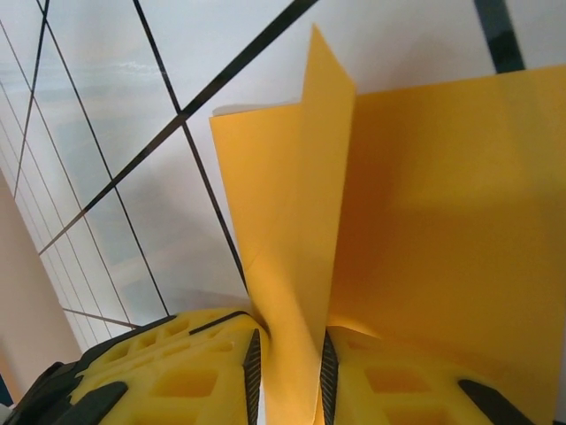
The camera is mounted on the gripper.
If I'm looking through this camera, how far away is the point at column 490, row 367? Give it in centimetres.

7.3 centimetres.

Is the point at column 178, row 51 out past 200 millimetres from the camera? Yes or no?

No.

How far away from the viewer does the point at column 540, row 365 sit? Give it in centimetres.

6.6 centimetres.

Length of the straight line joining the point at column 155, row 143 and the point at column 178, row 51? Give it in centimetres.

4.6 centimetres.

